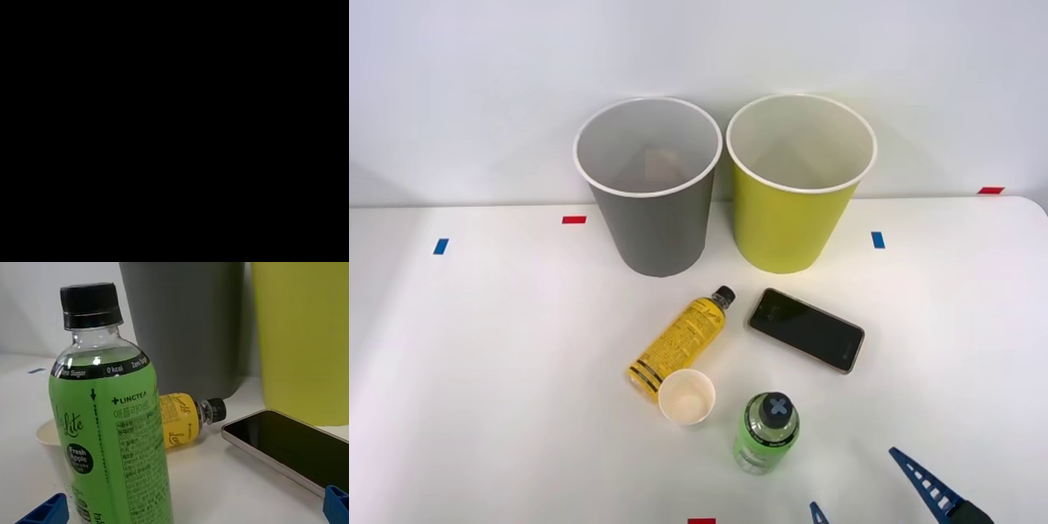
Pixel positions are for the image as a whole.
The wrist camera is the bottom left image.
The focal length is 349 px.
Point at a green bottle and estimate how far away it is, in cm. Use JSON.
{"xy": [118, 470], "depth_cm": 19.9}
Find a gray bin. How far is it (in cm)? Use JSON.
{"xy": [183, 319], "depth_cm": 49.1}
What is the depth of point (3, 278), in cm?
88.3
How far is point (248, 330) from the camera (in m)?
0.629
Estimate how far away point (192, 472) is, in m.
0.384
